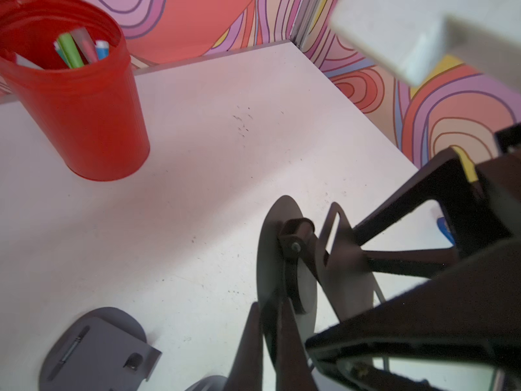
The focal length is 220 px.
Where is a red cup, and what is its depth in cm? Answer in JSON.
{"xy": [82, 103], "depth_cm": 19.9}
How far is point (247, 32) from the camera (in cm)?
53.0
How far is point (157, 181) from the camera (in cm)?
31.3
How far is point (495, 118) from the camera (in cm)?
41.0
